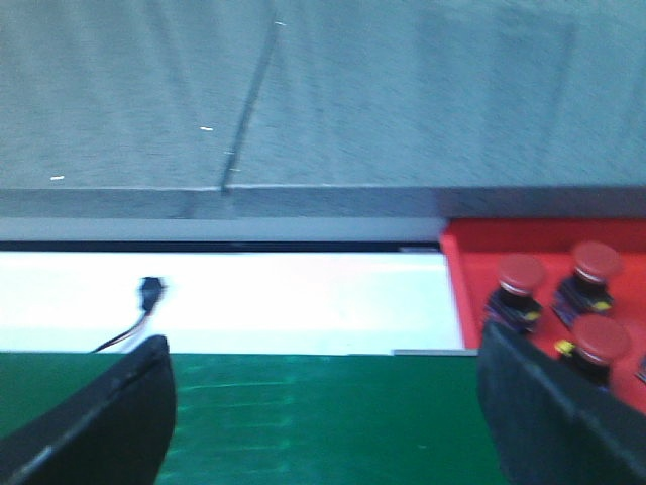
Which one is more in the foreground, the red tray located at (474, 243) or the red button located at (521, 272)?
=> red button
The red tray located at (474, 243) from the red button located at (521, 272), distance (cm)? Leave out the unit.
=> 11.6
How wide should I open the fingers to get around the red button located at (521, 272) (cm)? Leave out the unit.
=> 3.4
